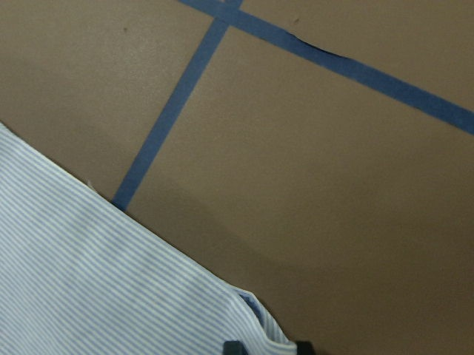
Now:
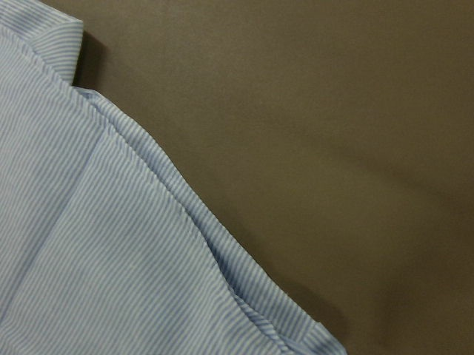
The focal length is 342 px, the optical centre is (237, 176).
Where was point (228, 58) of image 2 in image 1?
out of view
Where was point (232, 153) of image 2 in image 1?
out of view
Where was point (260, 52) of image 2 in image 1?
out of view
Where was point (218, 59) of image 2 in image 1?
out of view
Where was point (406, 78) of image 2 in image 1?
out of view
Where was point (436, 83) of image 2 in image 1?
out of view
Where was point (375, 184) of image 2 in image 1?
out of view
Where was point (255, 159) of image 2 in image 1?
out of view
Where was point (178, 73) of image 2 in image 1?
out of view
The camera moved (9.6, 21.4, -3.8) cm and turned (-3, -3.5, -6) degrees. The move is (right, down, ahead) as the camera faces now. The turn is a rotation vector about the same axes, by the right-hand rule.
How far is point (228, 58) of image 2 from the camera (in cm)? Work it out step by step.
Match in image 1: out of view, so can't triangulate
Depth by eye ≈ 18.0 cm
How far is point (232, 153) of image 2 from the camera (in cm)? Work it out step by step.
Match in image 1: out of view, so can't triangulate
Depth by eye ≈ 17.5 cm
